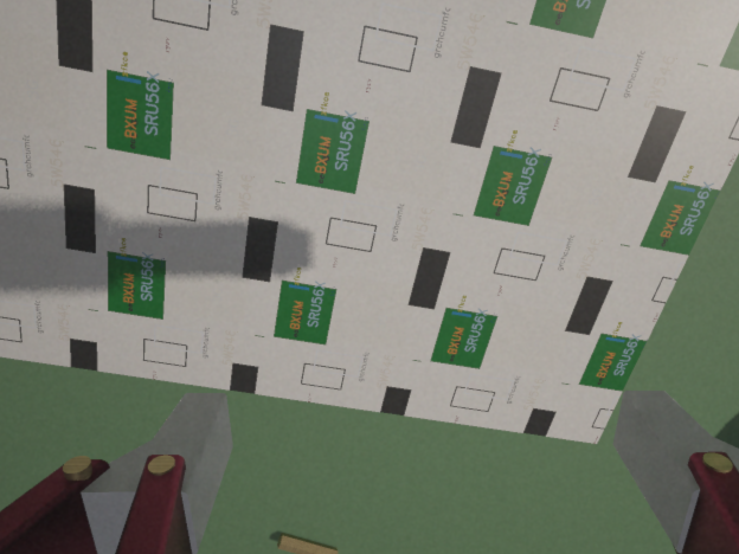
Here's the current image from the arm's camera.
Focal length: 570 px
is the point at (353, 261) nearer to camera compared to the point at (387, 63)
nope
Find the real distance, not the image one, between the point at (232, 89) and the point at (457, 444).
around 18.6 cm
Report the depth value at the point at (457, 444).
around 27.0 cm
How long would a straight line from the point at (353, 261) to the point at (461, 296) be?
around 4.7 cm
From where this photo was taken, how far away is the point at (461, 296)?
around 23.4 cm
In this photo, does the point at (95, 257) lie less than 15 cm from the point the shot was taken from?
nope
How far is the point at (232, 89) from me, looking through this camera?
around 19.6 cm
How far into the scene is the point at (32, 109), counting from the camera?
around 19.8 cm
